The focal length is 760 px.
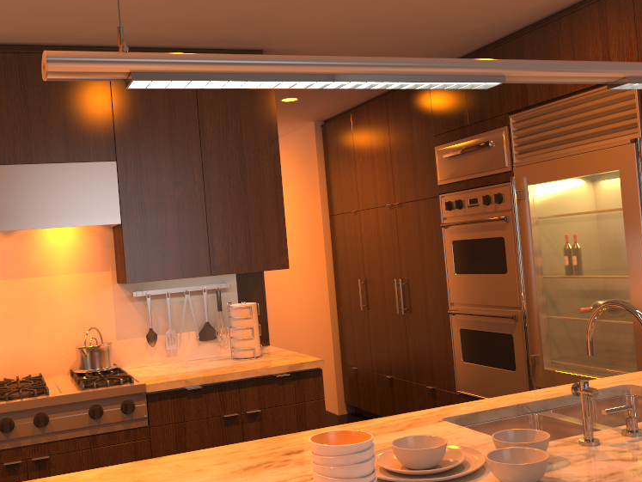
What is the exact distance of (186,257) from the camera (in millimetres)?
3941

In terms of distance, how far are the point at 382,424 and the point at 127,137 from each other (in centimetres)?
219

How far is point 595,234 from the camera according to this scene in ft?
12.5

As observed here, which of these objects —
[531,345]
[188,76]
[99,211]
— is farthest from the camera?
[531,345]

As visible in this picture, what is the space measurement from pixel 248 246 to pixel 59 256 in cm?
100

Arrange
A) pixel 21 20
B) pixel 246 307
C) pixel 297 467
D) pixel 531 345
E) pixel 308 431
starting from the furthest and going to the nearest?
pixel 531 345 > pixel 246 307 > pixel 21 20 > pixel 308 431 > pixel 297 467

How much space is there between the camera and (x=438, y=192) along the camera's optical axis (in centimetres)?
508

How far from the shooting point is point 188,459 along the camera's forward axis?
2118 millimetres

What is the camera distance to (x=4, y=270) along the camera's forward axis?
3.87 meters

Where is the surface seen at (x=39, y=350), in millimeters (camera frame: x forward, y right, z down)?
(3919, -1465, 572)

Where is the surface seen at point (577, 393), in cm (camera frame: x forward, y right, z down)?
(199, 66, 39)

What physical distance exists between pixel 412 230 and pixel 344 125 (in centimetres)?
133

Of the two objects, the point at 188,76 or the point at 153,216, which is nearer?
the point at 188,76

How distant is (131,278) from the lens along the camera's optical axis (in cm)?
382

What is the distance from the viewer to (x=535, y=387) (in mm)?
4323

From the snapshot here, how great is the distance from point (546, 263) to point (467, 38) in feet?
4.41

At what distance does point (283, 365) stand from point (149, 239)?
3.08 ft

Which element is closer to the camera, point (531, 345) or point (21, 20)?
point (21, 20)

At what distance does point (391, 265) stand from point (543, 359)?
174cm

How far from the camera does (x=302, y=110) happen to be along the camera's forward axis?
6.14 meters

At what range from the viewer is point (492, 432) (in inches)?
96.4

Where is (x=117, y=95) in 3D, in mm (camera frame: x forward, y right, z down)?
(3834, -1035, -738)

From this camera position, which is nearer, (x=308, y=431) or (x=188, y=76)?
(x=188, y=76)
